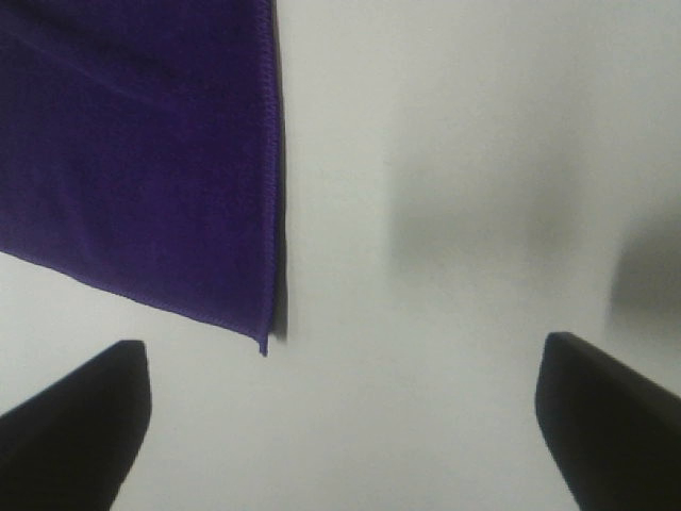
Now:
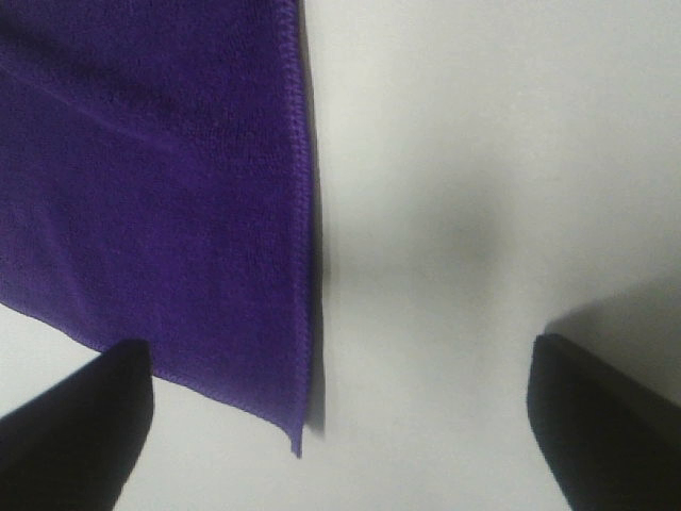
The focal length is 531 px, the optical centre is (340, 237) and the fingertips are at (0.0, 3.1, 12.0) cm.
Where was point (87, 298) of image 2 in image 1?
[93, 243]
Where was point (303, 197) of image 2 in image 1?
[272, 143]
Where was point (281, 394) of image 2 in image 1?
[252, 308]
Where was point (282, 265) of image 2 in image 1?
[255, 199]
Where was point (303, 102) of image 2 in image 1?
[273, 68]
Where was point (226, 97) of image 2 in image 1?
[214, 65]
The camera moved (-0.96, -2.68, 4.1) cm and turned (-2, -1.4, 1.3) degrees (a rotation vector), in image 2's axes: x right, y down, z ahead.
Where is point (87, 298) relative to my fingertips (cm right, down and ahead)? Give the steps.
Match in image 1: (93, 243)
Lens distortion: small
With the camera's turn undone = (93, 243) rotated by (2, 1.4, -1.3) degrees = (109, 230)
Disparity in y = 230 - 298 = -68 px
Pixels from centre = 230 - 237 = -7 px
Depth = (focal length × move down - pixels from centre × move ahead) / disparity = (531 × (-2.68) - (-7) × 4.1) / (-68) = (-1423.08 - (-28.7)) / (-68) = -1394.38 / (-68) = 20.5 cm
Right of the camera = (x - centre x) × depth / focal length = (87 - 340) × 20.5 / 531 = -9.8 cm
Down from the camera = (y - centre y) × depth / focal length = (298 - 237) × 20.5 / 531 = 2.4 cm
From the fingertips = (right, down, depth) - fingertips = (-9.8, 2.4, 20.5) - (0.0, 3.1, 12.0) = (-9.8, -0.7, 8.5) cm
Would the fingertips close on that exact spot? no
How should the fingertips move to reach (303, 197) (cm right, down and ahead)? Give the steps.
Match in image 1: (272, 143)
Lens distortion: small
With the camera's turn undone = (272, 143) rotated by (2, 1.4, -1.3) degrees = (282, 125)
Disparity in y = 125 - 197 = -72 px
Pixels from centre = 125 - 237 = -112 px
Depth = (focal length × move down - pixels from centre × move ahead) / disparity = (531 × (-2.68) - (-112) × 4.1) / (-72) = (-1423.08 - (-459.2)) / (-72) = -963.88 / (-72) = 13.4 cm
Right of the camera = (x - centre x) × depth / focal length = (303 - 340) × 13.4 / 531 = -0.9 cm
Down from the camera = (y - centre y) × depth / focal length = (197 - 237) × 13.4 / 531 = -1.0 cm
From the fingertips = (right, down, depth) - fingertips = (-0.9, -1.0, 13.4) - (0.0, 3.1, 12.0) = (-0.9, -4.1, 1.4) cm
Would the fingertips close on that exact spot? no
